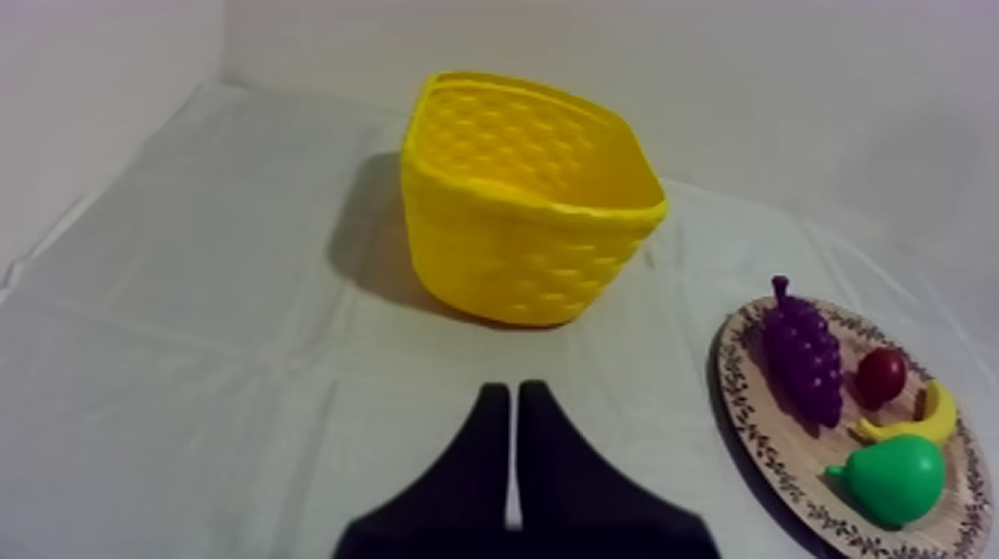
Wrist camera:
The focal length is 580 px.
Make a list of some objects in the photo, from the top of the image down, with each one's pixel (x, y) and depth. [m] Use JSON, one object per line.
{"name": "yellow basket", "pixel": [466, 152], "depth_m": 0.554}
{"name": "purple toy grapes", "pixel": [802, 351], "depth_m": 0.418}
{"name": "red toy fruit", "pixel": [882, 373], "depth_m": 0.427}
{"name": "yellow toy banana", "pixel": [938, 422], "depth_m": 0.391}
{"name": "round patterned plate", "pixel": [790, 454], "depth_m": 0.376}
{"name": "green toy pear", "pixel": [900, 479], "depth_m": 0.323}

